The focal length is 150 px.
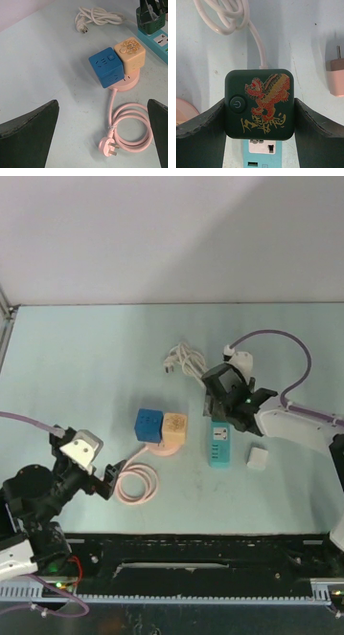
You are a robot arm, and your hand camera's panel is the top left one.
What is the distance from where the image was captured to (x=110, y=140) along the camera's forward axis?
0.30 m

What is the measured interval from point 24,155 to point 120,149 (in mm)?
269

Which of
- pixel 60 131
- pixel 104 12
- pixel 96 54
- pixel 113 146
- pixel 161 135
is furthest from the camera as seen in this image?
pixel 104 12

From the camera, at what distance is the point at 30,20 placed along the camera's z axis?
625 mm

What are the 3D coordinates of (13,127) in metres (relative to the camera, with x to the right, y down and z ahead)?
(-0.037, 0.024, 0.086)

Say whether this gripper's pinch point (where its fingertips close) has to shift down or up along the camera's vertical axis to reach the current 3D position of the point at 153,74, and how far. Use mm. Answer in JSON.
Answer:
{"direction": "up", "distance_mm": 42}

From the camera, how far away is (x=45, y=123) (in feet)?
0.39

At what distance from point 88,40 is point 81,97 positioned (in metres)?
0.20

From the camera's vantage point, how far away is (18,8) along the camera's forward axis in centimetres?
61.9

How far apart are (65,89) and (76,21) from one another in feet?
0.83

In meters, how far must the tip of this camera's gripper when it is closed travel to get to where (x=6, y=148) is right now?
0.09

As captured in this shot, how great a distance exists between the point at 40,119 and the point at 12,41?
56.4 centimetres

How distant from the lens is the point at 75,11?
0.58 m

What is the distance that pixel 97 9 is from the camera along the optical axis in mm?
486

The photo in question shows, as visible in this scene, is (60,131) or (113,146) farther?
(60,131)

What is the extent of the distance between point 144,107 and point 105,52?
6.07 inches

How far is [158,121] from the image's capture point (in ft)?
0.36

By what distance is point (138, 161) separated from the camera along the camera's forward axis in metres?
0.29

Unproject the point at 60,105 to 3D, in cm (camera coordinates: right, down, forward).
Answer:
(-5.9, 5.7, 40.8)

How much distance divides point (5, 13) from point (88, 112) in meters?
0.51

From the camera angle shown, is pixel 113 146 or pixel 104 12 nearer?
pixel 113 146

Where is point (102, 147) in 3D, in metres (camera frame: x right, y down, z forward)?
(0.037, 0.128, 0.299)

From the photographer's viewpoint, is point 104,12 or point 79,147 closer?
point 79,147

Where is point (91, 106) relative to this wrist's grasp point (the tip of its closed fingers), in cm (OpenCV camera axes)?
(0.0, 3.8, 23.3)

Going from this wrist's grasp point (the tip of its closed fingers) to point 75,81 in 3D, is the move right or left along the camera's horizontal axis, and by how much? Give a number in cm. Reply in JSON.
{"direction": "left", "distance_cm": 4.1}

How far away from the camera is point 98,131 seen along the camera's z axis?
347 millimetres

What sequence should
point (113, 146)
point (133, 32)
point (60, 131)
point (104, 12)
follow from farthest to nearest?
1. point (104, 12)
2. point (133, 32)
3. point (60, 131)
4. point (113, 146)
